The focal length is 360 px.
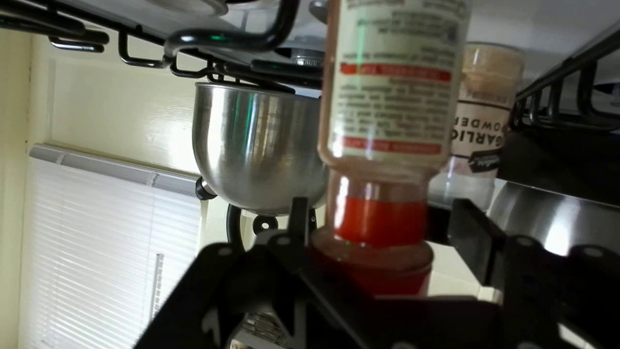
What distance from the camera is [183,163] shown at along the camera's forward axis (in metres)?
0.990

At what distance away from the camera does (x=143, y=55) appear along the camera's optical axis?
1.020 metres

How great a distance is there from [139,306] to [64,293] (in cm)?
33.5

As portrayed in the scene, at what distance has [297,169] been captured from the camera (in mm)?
356

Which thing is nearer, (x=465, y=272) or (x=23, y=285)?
(x=465, y=272)

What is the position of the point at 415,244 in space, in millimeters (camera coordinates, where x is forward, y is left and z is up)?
(122, -35, -23)

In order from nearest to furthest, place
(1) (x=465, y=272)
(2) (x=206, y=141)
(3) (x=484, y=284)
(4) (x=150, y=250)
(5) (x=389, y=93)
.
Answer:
(5) (x=389, y=93)
(3) (x=484, y=284)
(2) (x=206, y=141)
(1) (x=465, y=272)
(4) (x=150, y=250)

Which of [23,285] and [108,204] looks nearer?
[108,204]

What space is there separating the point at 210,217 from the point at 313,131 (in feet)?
1.724

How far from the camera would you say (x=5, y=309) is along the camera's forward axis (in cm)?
123.5

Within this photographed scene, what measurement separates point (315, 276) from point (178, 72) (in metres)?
0.321

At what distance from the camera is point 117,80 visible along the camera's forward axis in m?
1.081

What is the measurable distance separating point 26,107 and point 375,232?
151.0 centimetres

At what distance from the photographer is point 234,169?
359 millimetres

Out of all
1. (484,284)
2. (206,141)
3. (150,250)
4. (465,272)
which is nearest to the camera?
(484,284)

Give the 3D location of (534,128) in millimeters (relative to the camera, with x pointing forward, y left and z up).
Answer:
(310, -194, 42)

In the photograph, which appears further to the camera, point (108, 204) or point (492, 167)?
point (108, 204)

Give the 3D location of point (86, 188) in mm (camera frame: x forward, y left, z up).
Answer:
(1096, 695, -38)

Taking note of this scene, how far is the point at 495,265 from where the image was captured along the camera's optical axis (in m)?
0.128

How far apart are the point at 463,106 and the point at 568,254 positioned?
8.2 cm

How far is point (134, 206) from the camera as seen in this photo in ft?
3.353

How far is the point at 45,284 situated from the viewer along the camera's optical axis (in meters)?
1.200

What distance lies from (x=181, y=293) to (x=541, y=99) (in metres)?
0.312
